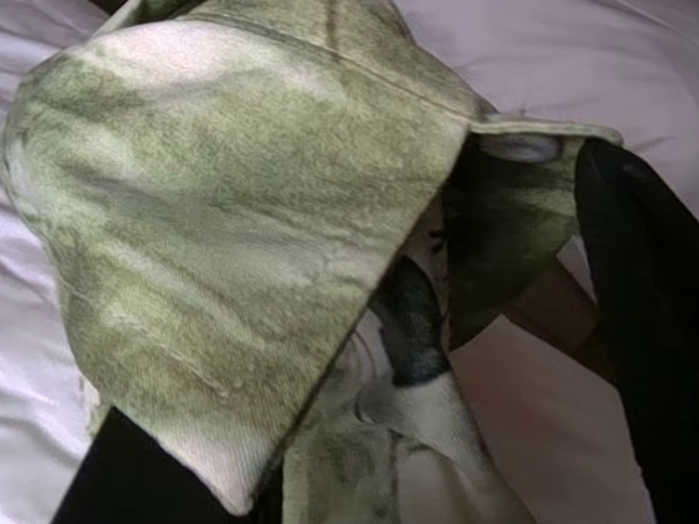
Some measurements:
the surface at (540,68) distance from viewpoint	47 inches
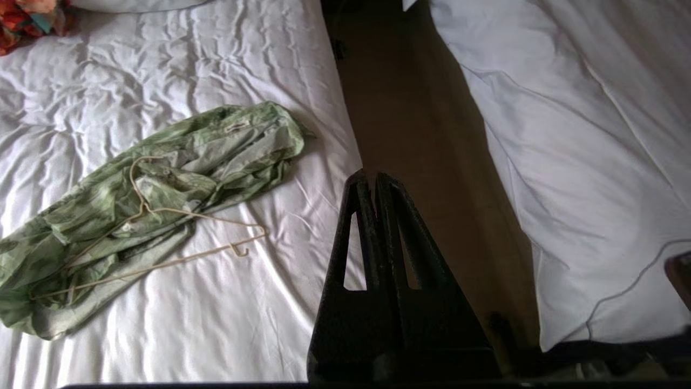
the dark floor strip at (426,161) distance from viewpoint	62 inches
